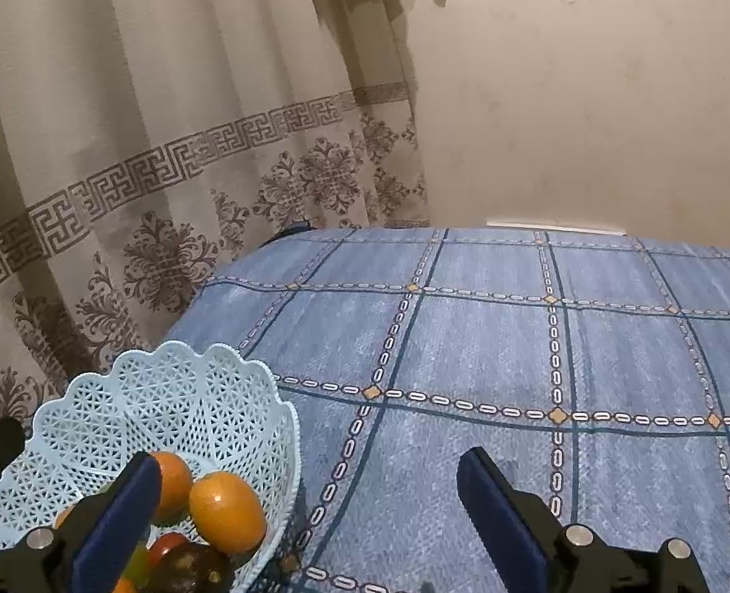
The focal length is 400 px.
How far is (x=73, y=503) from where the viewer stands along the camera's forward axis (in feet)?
0.624

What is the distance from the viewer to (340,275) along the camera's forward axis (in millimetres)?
414

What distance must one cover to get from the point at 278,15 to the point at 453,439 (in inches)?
25.98

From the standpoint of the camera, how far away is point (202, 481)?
0.159 metres

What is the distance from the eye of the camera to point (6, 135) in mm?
210

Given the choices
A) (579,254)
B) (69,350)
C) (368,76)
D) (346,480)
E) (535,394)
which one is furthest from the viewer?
(368,76)

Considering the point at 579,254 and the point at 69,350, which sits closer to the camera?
the point at 69,350

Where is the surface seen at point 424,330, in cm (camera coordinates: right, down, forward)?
(4.7, 2.6, 31.2)

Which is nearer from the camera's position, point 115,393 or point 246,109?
point 115,393

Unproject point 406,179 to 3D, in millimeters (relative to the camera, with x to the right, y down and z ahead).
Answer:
(120, -326, 1076)

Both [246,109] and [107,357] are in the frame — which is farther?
[246,109]

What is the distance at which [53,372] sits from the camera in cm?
31.0

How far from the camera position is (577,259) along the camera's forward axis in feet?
1.268

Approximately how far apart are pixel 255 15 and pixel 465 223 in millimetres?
799

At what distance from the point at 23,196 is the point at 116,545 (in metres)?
0.318

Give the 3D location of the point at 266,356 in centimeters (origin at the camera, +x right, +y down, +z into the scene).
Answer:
(-8.0, 4.8, 31.5)

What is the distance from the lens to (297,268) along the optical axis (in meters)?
0.448

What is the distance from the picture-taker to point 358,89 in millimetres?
940

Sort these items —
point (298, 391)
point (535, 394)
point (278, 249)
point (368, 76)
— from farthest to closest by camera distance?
1. point (368, 76)
2. point (278, 249)
3. point (298, 391)
4. point (535, 394)

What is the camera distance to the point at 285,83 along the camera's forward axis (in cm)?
58.0

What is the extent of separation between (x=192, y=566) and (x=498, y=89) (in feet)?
3.594

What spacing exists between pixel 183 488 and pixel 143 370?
10.4 cm

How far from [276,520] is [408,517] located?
7.1cm
